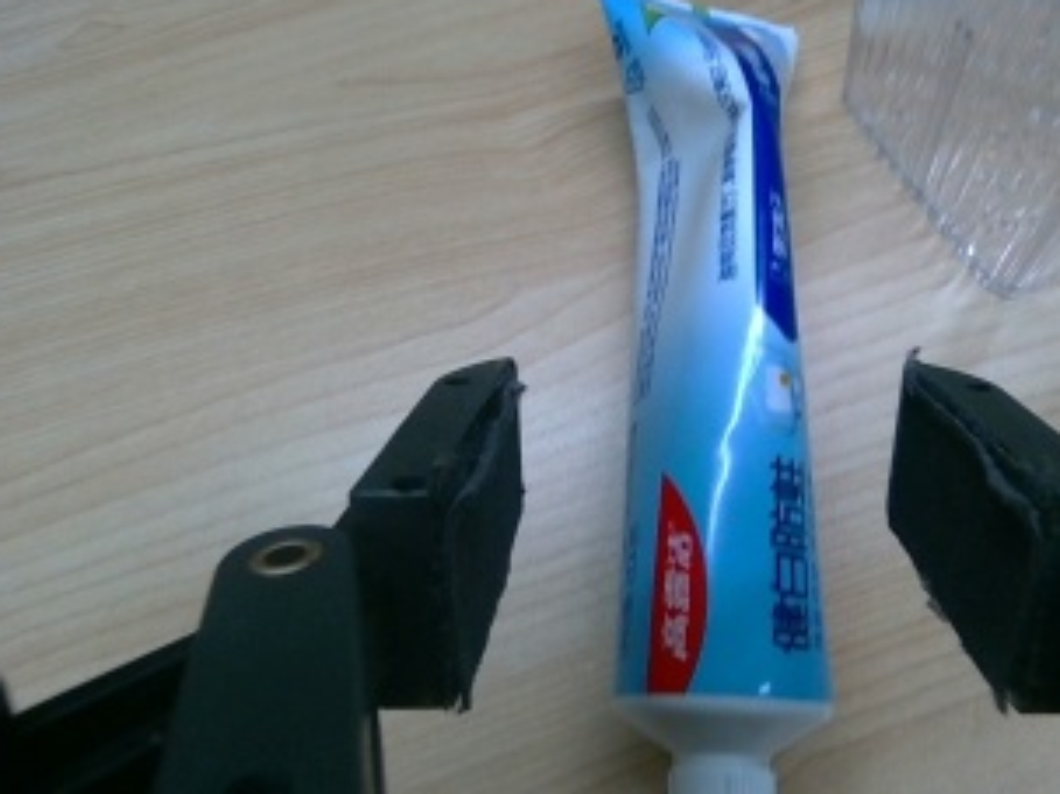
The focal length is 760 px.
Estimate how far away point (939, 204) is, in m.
0.190
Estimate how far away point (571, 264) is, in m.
0.198
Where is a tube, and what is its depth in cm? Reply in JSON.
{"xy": [718, 410], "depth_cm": 13.6}
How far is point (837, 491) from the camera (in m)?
0.166
